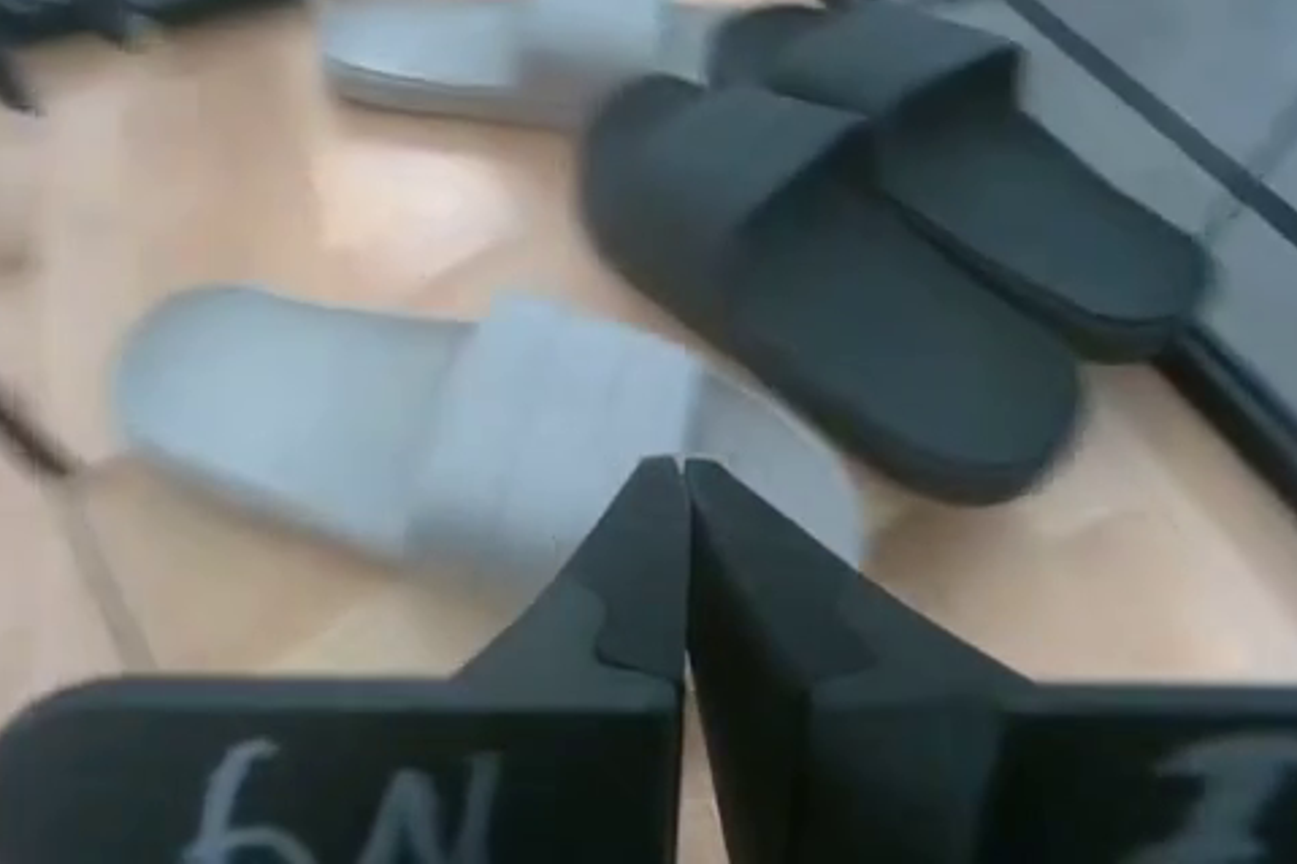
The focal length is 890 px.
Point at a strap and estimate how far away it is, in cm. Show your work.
Position in the image: (572, 391)
Opposite edges: (510, 586), (596, 321)
Size in the image = sqrt((596 - 510)^2 + (586 - 321)^2) = 279 px
Physical size: about 8.6 cm
Distance from the camera = focal length * physical size / size in the image = 890 * 8.6 / 279 = 27.4 cm
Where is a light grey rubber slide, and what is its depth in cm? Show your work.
Position in the image: (475, 55)
Opposite edges: (335, 89), (699, 7)
Size in the image = sqrt((699 - 335)^2 + (89 - 7)^2) = 373 px
Physical size: about 21.8 cm
Distance from the camera = focal length * physical size / size in the image = 890 * 21.8 / 373 = 52.0 cm
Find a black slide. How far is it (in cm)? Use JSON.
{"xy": [781, 258], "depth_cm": 31.7}
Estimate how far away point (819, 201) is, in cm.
32.5
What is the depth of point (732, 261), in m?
0.306
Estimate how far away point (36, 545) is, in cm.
34.4
